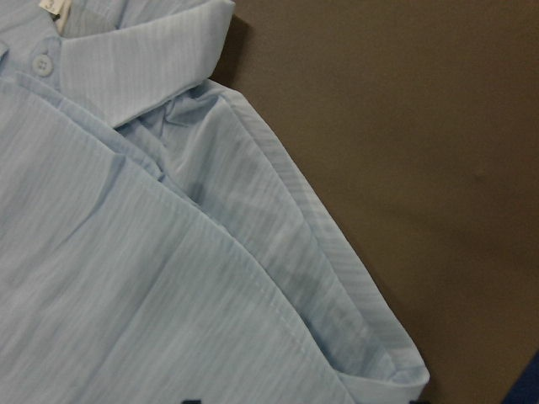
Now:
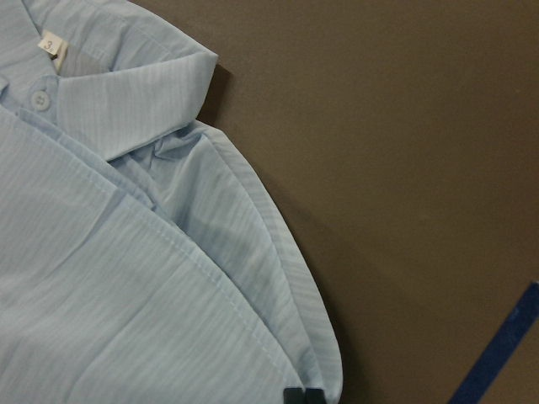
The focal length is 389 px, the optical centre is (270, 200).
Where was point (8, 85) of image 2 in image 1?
[8, 50]
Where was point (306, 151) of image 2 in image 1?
[337, 112]
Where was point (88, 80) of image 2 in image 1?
[93, 40]
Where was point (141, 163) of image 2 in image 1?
[152, 130]
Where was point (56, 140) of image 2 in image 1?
[57, 106]
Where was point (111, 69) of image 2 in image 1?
[118, 26]
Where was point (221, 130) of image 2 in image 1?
[239, 92]
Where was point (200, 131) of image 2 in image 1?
[216, 93]
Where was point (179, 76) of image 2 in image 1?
[192, 29]
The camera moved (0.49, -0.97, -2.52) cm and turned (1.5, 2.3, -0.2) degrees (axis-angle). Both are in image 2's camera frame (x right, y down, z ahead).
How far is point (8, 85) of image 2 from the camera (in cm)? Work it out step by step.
Match in image 1: (8, 50)
Lens distortion: small
Without the rotation = (8, 50) rotated by (-1.5, -2.3, 0.2) degrees = (-12, 57)
Shift in y = 57 − 85 = -28 px
Pixels from centre = 57 − 200 = -143 px
Depth = (focal length × move down − pixels from centre × move ahead) ÷ shift = (389 × (-0.97) − (-143) × (-2.52)) ÷ (-28) = (-377.33 − 360.36) ÷ (-28) = -737.69 ÷ (-28) = 26.3 cm
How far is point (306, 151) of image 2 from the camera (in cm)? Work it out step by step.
Match in image 1: (337, 112)
Lens distortion: small
Without the rotation = (337, 112) rotated by (-1.5, -2.3, 0.2) degrees = (321, 123)
Shift in y = 123 − 151 = -28 px
Pixels from centre = 123 − 200 = -77 px
Depth = (focal length × move down − pixels from centre × move ahead) ÷ shift = (389 × (-0.97) − (-77) × (-2.52)) ÷ (-28) = (-377.33 − 194.04) ÷ (-28) = -571.37 ÷ (-28) = 20.4 cm
